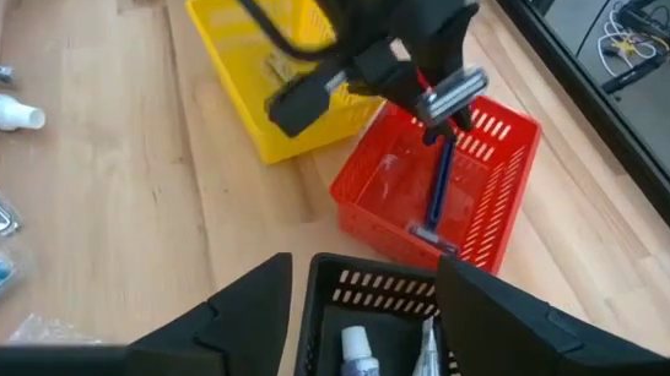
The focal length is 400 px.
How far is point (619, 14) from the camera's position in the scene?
2.23 m

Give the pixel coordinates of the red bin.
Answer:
[374, 211]

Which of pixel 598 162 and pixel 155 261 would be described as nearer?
pixel 155 261

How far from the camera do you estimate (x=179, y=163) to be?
1.002ft

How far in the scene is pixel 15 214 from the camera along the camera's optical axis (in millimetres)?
264

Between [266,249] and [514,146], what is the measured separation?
21.1 cm

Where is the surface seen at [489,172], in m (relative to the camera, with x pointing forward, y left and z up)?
(0.340, -0.132, 0.013)

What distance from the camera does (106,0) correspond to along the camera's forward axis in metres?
0.39

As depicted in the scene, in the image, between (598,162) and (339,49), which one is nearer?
(339,49)

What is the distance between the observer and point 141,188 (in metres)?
0.29

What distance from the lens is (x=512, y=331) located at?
0.07 m

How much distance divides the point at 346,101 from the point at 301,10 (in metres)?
0.13

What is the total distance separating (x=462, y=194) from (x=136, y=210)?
0.25 m

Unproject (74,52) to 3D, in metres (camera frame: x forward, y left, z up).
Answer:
(0.349, 0.227, 0.119)

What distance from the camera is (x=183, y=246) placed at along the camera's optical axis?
0.889ft

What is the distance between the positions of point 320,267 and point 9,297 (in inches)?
7.51

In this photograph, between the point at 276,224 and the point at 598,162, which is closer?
the point at 276,224

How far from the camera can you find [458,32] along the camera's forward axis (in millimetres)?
229
